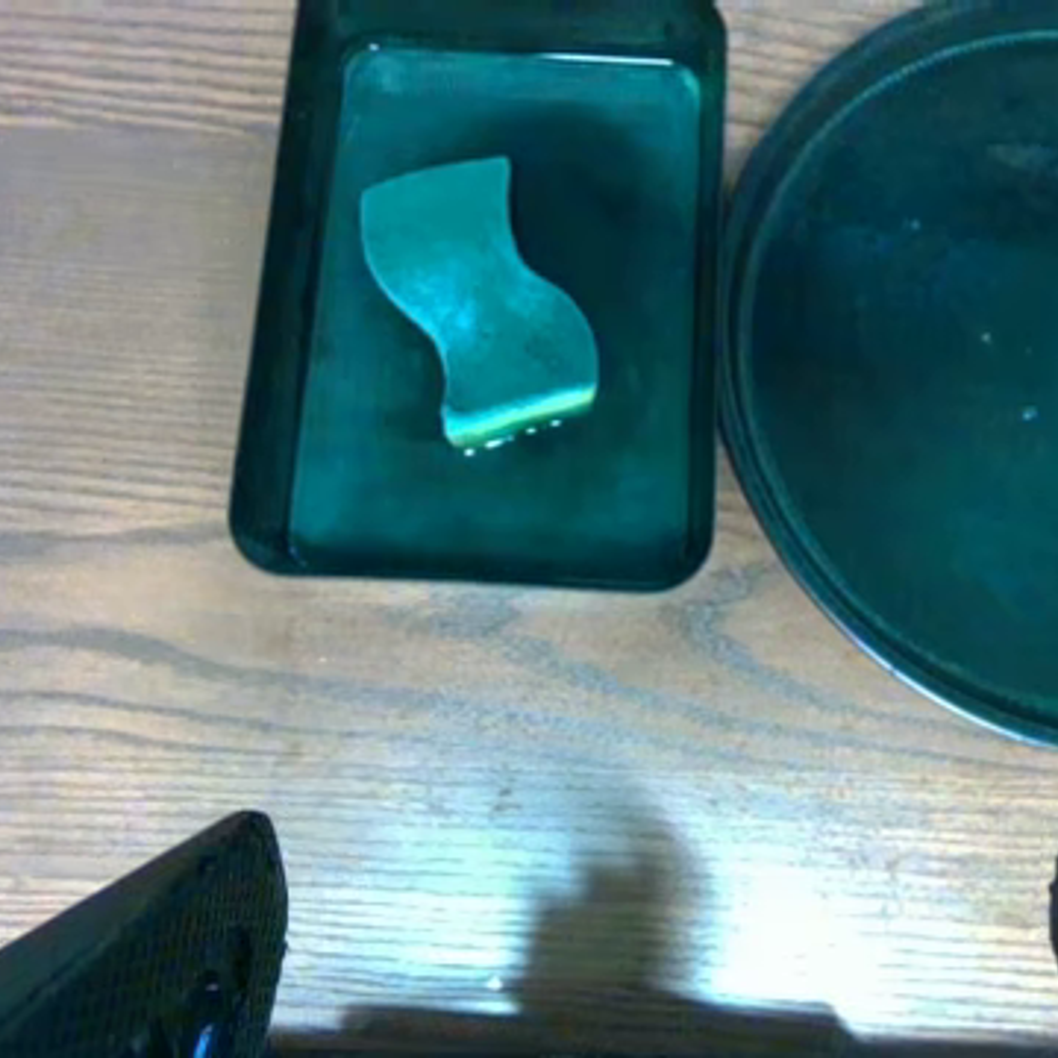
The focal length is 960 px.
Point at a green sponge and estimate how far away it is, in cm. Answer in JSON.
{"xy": [504, 324], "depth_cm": 39.2}
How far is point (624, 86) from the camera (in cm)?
44.6
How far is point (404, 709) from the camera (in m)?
0.391
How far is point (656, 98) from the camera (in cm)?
44.5
